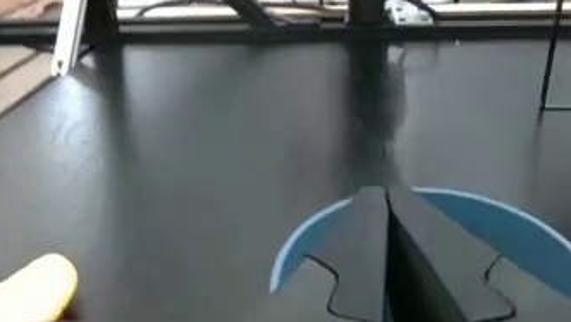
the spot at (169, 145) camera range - 494 mm
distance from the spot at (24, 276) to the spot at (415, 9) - 595 mm
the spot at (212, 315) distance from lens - 315 mm
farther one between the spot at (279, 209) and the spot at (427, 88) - the spot at (427, 88)
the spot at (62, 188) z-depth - 441 mm
